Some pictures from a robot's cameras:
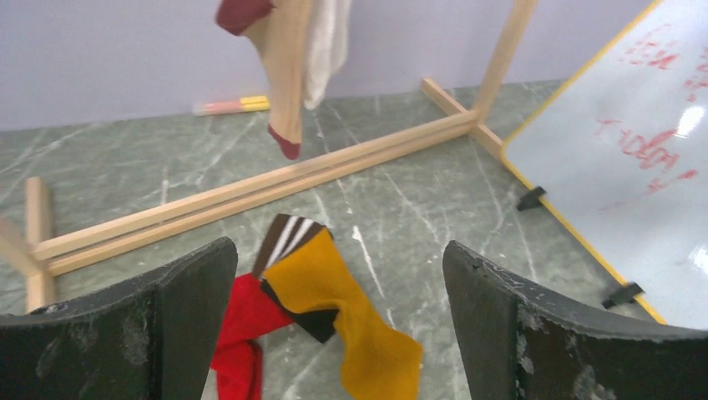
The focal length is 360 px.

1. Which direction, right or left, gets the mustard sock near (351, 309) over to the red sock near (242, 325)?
left
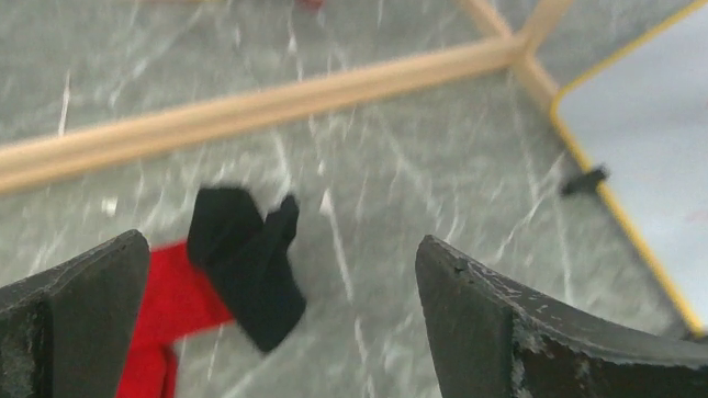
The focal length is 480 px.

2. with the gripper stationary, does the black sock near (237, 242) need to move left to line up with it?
no
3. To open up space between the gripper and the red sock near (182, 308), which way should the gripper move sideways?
right
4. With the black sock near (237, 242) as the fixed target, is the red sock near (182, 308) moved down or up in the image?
up
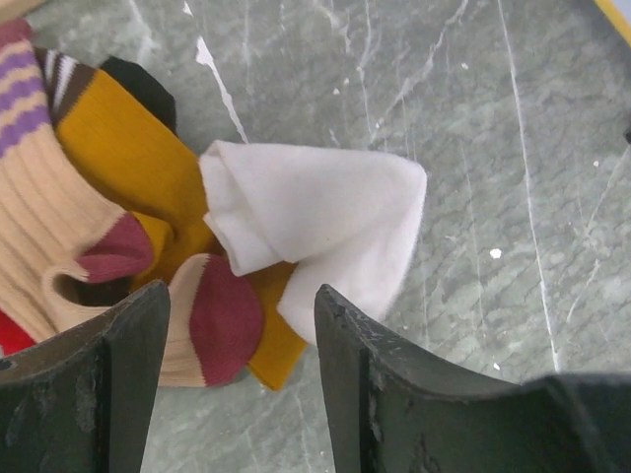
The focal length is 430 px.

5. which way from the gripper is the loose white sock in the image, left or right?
right
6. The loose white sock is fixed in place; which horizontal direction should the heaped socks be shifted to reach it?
right
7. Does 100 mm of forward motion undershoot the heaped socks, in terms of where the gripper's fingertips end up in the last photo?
no
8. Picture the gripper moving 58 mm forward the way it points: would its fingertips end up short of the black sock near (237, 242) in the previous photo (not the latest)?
yes
